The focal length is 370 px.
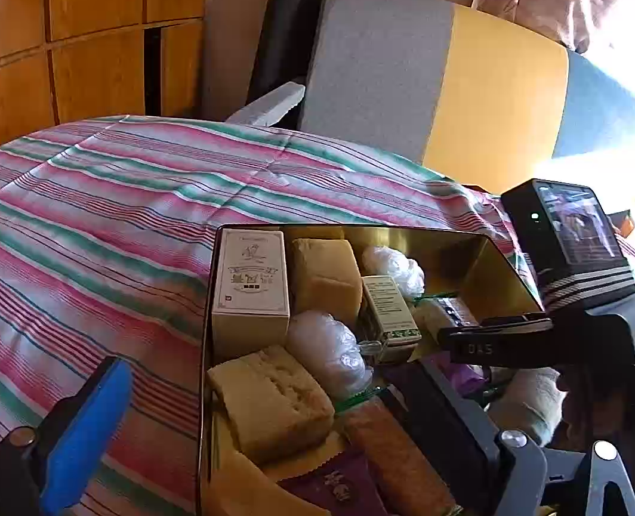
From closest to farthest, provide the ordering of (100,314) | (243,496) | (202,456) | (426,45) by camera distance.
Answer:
(243,496)
(202,456)
(100,314)
(426,45)

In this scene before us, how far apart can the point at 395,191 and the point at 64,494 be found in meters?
0.506

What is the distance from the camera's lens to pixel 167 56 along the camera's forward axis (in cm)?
97.9

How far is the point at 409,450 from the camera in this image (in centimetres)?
19.9

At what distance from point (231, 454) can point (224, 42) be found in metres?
1.441

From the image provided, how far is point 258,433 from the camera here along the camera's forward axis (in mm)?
181

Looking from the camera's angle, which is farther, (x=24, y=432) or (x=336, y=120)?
(x=336, y=120)

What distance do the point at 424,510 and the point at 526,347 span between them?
0.106m

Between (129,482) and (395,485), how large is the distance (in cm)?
16.0

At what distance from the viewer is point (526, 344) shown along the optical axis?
0.551 feet

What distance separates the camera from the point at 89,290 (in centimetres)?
28.4

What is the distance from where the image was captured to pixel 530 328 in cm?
17.0

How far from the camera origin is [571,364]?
0.481 ft

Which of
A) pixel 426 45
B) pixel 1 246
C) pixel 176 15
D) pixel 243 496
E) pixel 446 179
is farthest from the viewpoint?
pixel 176 15

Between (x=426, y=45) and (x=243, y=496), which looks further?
(x=426, y=45)

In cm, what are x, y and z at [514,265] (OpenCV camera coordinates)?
(23.4, 0.9, 38.8)

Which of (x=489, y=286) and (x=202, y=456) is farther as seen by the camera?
(x=489, y=286)

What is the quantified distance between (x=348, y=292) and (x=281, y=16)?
1050 mm

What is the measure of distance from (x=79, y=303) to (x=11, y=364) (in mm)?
85

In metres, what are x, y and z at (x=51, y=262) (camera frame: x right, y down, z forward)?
(-0.264, 0.005, 0.296)

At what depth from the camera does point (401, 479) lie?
18.4 centimetres

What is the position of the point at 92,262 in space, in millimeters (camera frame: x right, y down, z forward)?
(-217, 5, 309)

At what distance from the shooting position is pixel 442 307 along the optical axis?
0.990 feet
